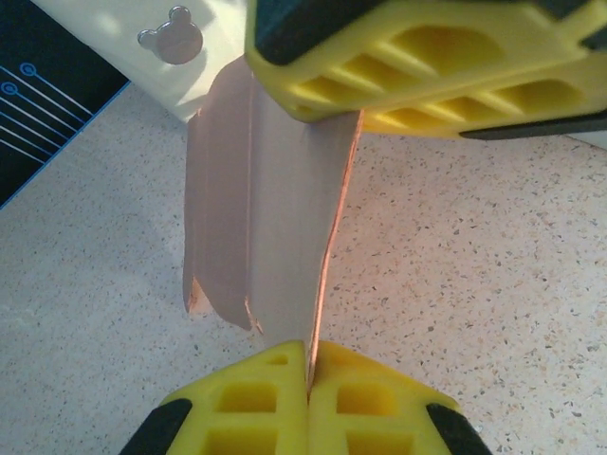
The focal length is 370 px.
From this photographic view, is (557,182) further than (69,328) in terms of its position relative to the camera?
No

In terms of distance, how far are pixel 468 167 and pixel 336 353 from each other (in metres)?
0.239

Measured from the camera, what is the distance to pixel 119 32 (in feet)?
0.906

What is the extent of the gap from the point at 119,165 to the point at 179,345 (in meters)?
0.263

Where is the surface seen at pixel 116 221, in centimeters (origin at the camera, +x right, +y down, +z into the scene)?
(-21.9, -0.7, 43.0)

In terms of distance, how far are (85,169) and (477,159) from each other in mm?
483

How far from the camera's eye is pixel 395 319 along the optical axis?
0.853 feet

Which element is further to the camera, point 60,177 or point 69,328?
point 60,177

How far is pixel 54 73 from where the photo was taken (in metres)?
0.511

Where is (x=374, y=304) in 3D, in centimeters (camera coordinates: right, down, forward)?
(5.2, 5.7, 27.0)

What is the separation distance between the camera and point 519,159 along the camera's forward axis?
0.264 m

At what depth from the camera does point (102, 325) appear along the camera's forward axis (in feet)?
1.241

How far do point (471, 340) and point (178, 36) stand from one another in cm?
31.1

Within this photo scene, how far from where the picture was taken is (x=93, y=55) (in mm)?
523

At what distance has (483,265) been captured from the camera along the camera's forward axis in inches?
9.79

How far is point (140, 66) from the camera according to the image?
0.997ft

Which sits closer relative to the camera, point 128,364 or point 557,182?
point 557,182
